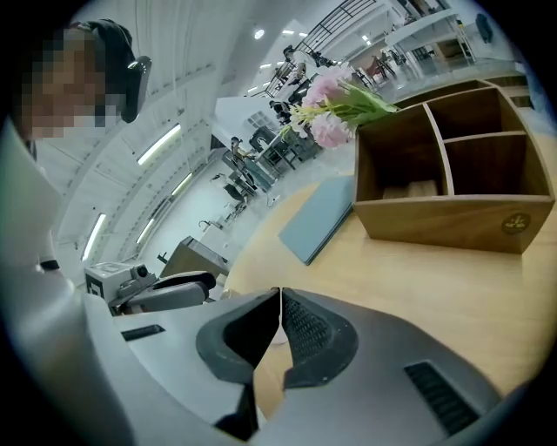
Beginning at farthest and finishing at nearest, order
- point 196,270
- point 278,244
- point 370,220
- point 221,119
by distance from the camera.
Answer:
point 221,119
point 196,270
point 278,244
point 370,220

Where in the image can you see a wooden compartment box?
(453, 201)

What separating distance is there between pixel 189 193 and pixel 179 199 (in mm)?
391

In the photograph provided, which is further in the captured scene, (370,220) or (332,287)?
(332,287)

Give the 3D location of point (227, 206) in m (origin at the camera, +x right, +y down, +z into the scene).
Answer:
(-1.837, -0.600, 4.469)

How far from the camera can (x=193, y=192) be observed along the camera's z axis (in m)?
4.01

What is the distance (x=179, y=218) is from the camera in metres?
3.92

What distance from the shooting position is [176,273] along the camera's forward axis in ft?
3.65

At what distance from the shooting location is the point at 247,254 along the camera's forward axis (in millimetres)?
457

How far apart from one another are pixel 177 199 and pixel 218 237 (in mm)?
2691

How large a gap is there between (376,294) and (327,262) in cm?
8.8

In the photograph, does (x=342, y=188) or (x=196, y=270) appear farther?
(x=196, y=270)

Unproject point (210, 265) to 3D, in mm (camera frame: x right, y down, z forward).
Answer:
(-764, 461, 1320)

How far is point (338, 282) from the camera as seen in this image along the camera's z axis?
6.47 inches

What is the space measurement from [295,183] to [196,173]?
148.41 inches

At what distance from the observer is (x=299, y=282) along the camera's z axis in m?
0.21

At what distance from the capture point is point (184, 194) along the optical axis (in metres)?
3.91

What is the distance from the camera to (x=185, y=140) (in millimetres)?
2714
